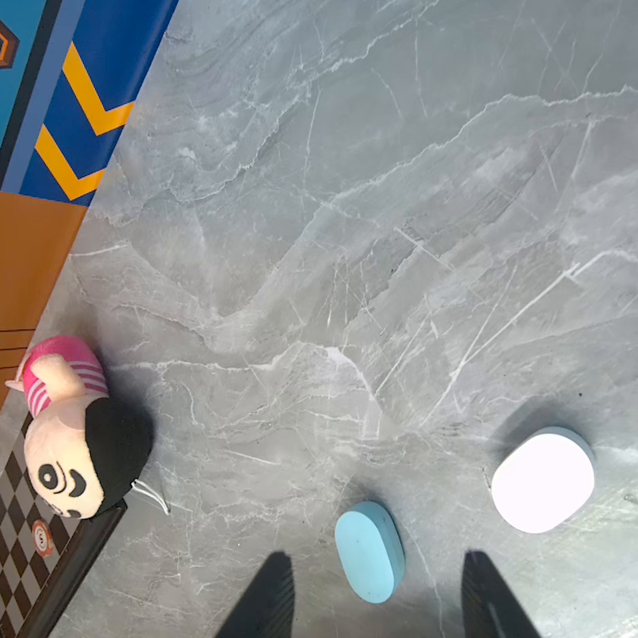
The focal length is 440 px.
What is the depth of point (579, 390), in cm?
24.9
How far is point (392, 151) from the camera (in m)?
0.30
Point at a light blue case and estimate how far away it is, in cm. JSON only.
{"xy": [367, 538], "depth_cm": 29.5}
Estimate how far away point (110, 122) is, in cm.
47.0
